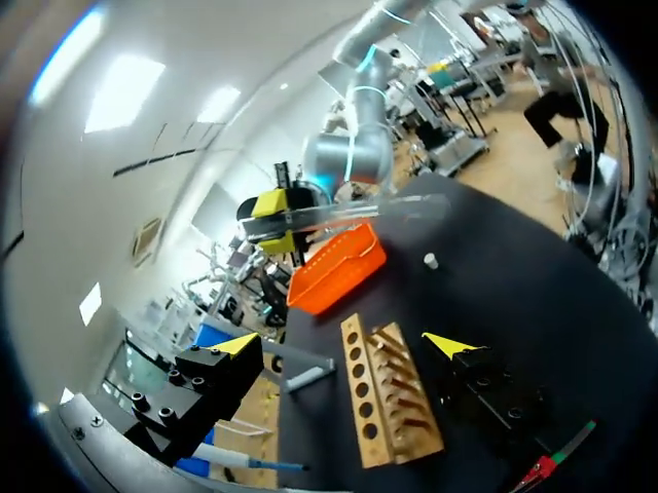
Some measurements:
**Question:** How far away does the orange tray at (334, 269) sit from the point where this was shot?
**Answer:** 50.7 cm.

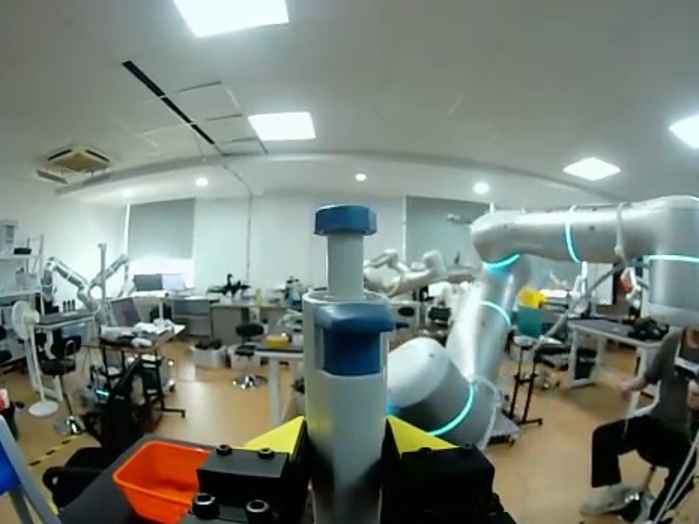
**Question:** How far away does the pipette at (346, 437) sit from the point where this was shot?
**Answer:** 7.9 cm.

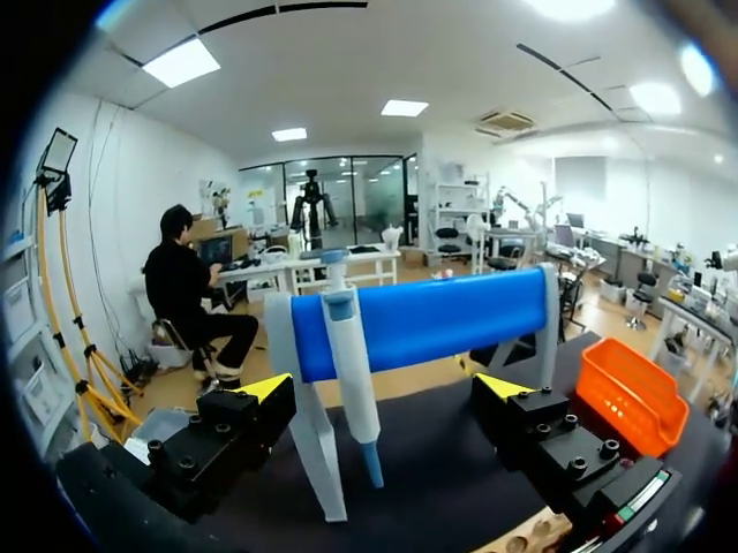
**Question:** How far away does the surface at (398, 384) sit from the point where this was shot?
**Answer:** 152.3 cm.

